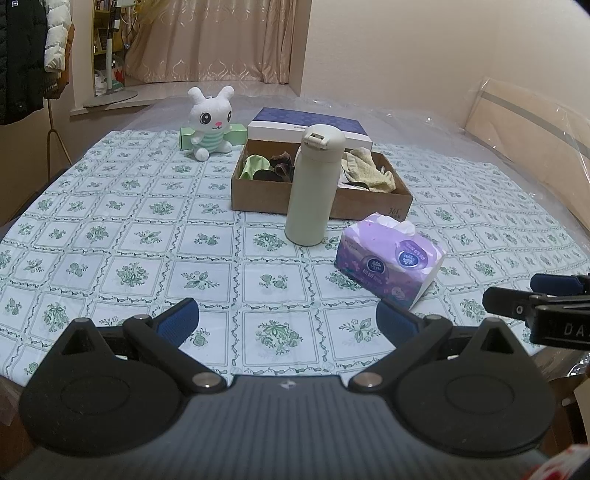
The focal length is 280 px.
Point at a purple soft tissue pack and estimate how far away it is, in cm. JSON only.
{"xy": [382, 252], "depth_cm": 34.0}
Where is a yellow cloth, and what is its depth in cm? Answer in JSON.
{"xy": [359, 167], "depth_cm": 57.1}
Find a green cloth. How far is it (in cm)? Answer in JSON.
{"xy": [254, 160], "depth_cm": 57.7}
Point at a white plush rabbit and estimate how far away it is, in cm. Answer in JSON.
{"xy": [210, 117], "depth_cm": 59.9}
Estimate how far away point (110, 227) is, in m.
0.41
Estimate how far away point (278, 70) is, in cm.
189.0
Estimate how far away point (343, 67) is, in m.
1.34
